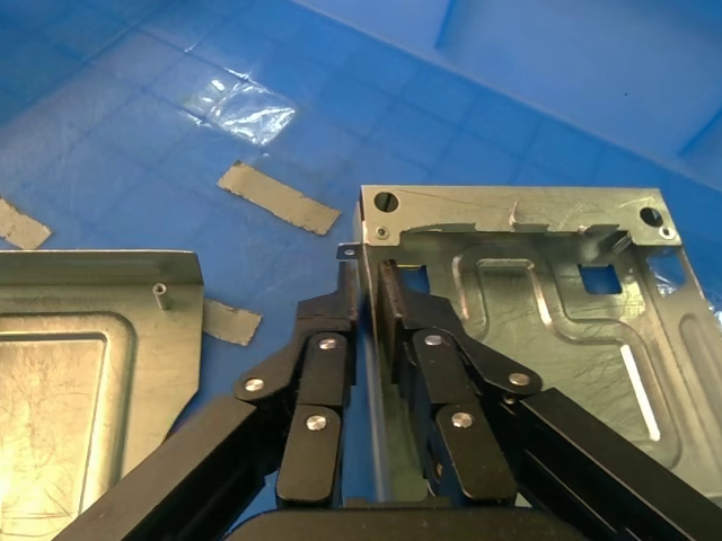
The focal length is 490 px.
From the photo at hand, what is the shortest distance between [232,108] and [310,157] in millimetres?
54

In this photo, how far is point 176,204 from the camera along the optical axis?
0.231 metres

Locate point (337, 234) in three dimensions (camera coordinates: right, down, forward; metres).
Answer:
(-0.011, -0.017, 0.237)

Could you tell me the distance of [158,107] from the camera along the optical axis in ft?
0.857

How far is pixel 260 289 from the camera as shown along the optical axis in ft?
0.706

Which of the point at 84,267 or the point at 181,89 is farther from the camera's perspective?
the point at 181,89

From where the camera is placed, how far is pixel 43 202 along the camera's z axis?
219 mm

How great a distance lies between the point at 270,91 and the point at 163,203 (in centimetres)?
9.7

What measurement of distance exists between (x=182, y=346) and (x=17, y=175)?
0.407 feet

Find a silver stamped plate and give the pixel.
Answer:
(548, 339)

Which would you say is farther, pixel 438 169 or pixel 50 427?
pixel 438 169

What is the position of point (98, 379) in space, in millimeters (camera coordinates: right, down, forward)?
(-95, 40, 174)

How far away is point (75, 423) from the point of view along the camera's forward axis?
16.6 cm

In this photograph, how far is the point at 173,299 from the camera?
199mm

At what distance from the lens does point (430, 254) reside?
6.74 inches

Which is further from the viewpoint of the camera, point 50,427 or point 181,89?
point 181,89

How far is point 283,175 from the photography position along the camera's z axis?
251 mm

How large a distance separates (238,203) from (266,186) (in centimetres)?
1.7
